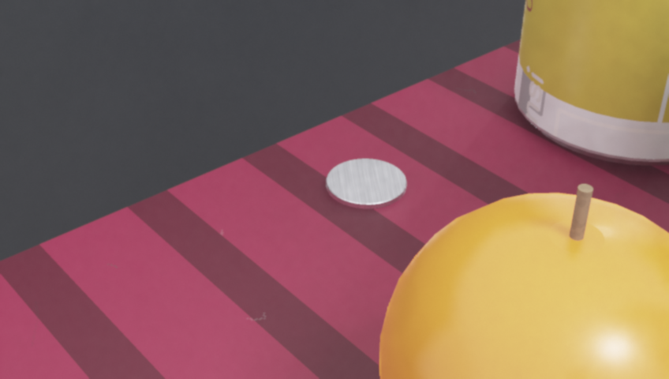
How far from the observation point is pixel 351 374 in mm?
220

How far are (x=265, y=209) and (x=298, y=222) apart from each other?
0.038 ft

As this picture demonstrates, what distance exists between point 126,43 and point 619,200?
35.2 cm

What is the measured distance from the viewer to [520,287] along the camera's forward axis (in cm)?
15.6

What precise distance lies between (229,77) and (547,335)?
483mm

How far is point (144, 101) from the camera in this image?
1.891 feet

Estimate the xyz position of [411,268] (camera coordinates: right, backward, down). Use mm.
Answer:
(15, -178, 15)

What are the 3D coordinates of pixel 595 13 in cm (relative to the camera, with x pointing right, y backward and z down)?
(7.5, -26.9, -5.0)

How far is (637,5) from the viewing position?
0.261 metres

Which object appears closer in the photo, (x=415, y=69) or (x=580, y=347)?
(x=580, y=347)

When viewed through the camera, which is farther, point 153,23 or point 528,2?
point 153,23

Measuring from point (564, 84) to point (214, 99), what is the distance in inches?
14.13

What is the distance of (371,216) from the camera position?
27.1 cm

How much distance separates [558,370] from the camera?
0.149m

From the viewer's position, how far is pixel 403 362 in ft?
0.546

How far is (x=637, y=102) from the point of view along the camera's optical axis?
0.908ft

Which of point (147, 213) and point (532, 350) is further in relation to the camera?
point (147, 213)

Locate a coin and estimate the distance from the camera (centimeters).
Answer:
(366, 183), 28.1 centimeters
